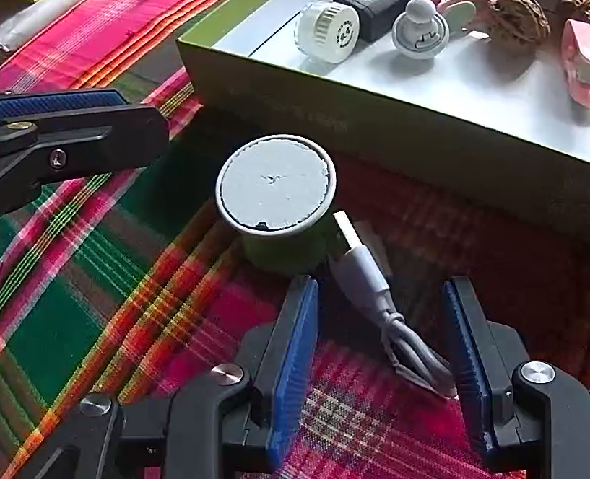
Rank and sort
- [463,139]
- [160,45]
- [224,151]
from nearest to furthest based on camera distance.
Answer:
[463,139] → [224,151] → [160,45]

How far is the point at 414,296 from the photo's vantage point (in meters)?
0.130

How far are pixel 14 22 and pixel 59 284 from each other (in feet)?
1.109

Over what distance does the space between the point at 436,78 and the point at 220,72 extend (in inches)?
3.65

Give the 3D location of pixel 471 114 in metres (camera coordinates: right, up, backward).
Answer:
(0.070, 0.050, -0.163)

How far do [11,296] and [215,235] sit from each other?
0.097m

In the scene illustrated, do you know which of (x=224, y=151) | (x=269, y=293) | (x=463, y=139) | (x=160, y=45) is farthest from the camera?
(x=160, y=45)

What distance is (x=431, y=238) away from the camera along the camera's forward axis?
13.9cm

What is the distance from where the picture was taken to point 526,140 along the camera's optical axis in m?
0.107

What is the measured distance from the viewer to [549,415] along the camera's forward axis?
0.063 metres

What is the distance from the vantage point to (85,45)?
10.30 inches

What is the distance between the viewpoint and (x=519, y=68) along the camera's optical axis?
0.563 feet

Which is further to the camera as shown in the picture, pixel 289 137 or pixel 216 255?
pixel 216 255

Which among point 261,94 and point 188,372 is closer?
point 188,372

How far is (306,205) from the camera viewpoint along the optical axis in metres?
0.116

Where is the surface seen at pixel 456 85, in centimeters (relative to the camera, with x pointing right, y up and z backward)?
(6.8, 6.6, -17.3)

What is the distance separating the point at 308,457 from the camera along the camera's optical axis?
112mm

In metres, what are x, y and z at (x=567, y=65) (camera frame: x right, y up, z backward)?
(0.119, 0.076, -0.159)

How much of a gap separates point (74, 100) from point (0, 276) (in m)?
0.089

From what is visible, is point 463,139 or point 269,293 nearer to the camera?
point 463,139

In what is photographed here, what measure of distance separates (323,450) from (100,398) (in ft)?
0.203

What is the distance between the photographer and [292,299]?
0.111 meters

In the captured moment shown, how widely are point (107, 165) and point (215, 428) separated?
8.1cm
